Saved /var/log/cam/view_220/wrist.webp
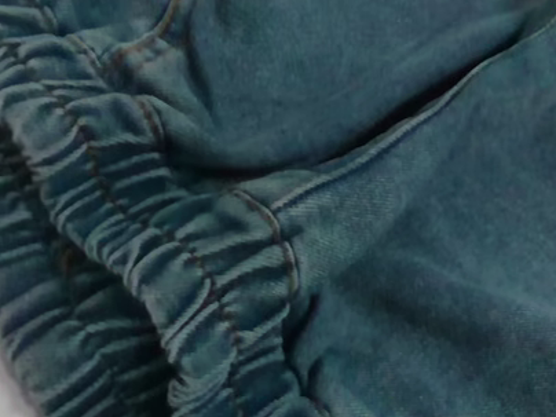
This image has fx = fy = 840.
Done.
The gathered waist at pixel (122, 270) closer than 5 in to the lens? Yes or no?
No.
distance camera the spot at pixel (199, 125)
10 in.
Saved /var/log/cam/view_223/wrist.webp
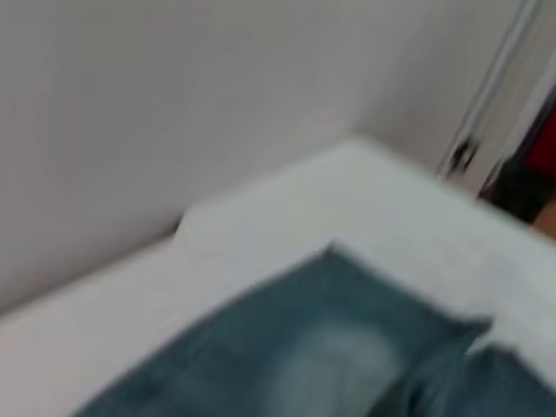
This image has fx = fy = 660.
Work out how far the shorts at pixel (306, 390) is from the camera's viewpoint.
19 in.
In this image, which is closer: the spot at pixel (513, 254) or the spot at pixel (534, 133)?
The spot at pixel (513, 254).
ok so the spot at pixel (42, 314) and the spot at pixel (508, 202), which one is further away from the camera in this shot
The spot at pixel (508, 202).
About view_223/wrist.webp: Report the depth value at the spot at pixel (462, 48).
44 in.
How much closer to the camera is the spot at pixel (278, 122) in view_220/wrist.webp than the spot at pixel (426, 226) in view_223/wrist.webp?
20 in.
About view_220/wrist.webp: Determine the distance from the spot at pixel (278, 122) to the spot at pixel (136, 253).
3 in.
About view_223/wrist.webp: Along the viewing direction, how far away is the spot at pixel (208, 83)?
22 in.
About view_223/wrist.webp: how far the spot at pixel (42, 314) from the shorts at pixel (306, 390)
8 in.
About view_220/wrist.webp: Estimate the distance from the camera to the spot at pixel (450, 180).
12 in.
